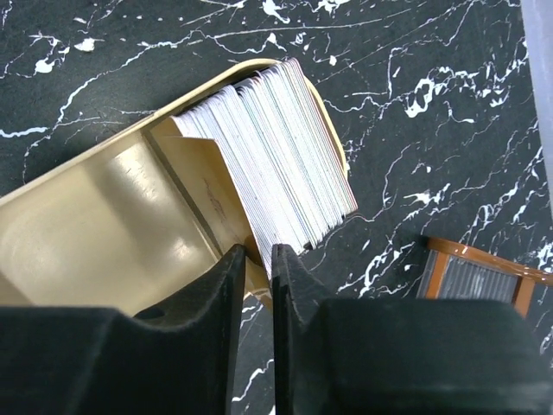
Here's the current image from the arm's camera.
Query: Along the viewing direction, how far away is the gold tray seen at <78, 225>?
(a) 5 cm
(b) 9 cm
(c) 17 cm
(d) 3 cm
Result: (c)
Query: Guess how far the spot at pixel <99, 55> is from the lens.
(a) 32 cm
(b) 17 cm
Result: (b)
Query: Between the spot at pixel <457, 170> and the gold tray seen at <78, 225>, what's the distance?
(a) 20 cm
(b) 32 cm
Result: (b)
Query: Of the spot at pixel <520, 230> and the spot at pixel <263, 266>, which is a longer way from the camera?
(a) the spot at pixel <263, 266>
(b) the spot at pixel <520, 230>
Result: (b)
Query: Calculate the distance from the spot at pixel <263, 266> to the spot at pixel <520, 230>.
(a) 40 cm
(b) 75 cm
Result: (a)
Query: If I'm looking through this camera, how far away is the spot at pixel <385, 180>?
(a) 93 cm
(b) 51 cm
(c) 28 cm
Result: (c)
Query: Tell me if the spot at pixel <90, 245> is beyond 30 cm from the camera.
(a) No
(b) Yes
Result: (a)
